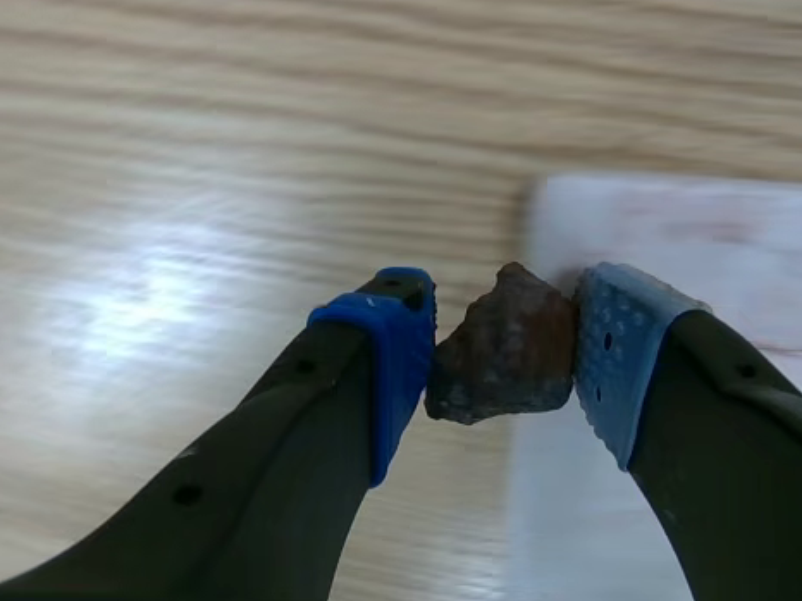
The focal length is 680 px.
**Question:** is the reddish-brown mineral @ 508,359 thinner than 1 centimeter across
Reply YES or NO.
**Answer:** NO

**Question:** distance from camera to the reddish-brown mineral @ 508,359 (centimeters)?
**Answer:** approx. 12.8 centimeters

